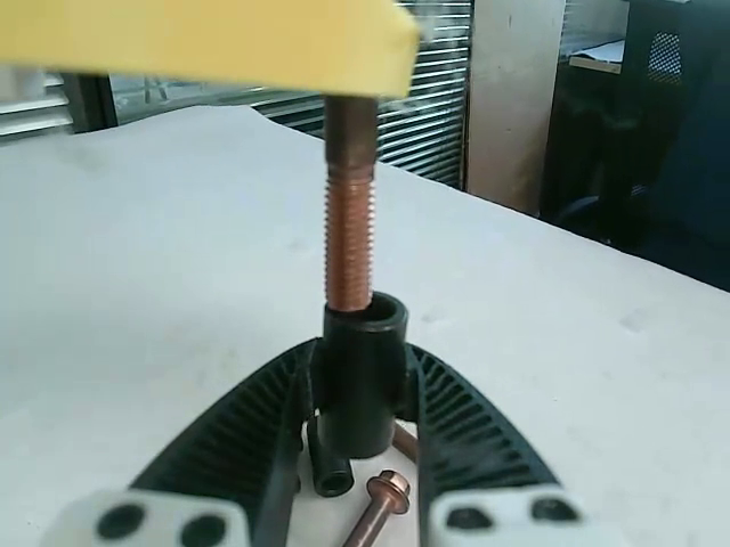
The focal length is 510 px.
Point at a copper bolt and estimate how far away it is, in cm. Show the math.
Position in the image: (350, 116)
Opposite edges: (326, 203), (372, 203)
Span in pixels = 372 - 326 = 46 px
Actual span ≈ 1.0 cm
Distance = focal length × actual span / span in pixels = 510 × 1.0 / 46 = 11.1 cm
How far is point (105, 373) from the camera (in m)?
0.306
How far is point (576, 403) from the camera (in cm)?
29.8
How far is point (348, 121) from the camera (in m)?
0.114
